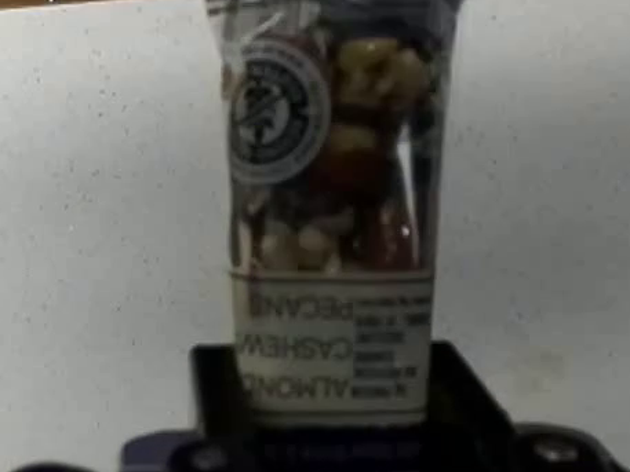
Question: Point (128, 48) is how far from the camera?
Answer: Looks like 65.1 cm.

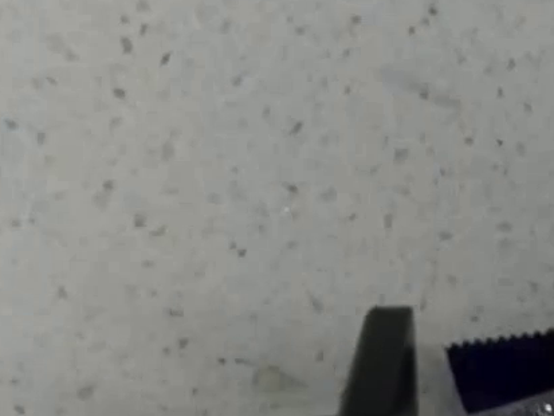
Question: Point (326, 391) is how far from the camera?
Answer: Looks like 21.8 cm.

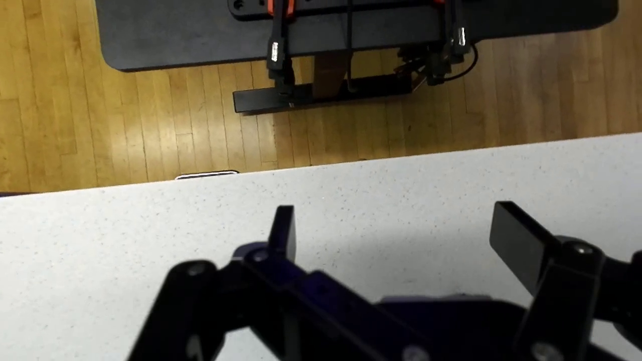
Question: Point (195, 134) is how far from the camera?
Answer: Looks like 130.1 cm.

